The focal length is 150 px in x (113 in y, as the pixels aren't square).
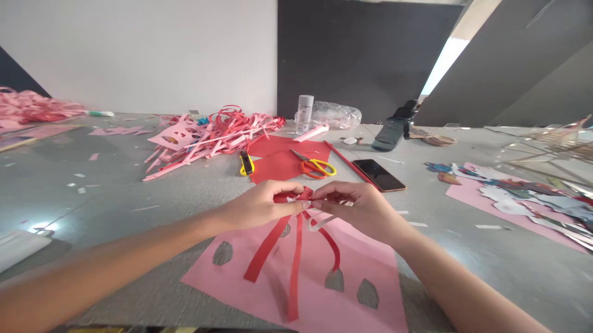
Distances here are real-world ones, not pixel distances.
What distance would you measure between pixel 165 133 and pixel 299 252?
0.643 metres

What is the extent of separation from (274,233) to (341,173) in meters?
0.309

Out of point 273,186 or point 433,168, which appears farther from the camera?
point 433,168

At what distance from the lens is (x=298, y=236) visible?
0.208m

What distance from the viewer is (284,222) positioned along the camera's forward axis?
0.648 feet

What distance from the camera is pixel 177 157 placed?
467 mm

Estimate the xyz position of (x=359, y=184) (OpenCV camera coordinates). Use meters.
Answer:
(0.089, 0.032, 0.201)

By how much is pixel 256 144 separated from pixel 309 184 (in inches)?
11.78

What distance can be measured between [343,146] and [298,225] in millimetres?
491

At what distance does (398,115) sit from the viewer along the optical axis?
479 mm

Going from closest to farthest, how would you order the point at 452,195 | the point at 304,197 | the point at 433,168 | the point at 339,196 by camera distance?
the point at 304,197
the point at 339,196
the point at 452,195
the point at 433,168

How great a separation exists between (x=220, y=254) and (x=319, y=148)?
0.474 meters

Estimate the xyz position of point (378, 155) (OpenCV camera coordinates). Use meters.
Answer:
(0.314, -0.056, 0.545)

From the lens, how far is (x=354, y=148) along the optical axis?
1.953 ft

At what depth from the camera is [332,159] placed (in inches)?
19.72

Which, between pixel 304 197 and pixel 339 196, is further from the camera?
pixel 339 196

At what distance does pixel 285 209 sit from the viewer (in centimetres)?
19.2

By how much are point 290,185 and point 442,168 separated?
0.577 m

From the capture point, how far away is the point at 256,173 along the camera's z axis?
1.358 ft

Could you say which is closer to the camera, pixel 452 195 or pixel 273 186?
pixel 273 186

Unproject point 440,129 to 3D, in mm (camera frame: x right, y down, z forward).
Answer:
(854, -292, 853)

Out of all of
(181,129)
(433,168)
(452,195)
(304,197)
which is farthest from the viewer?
(181,129)

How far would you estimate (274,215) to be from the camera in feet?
0.611
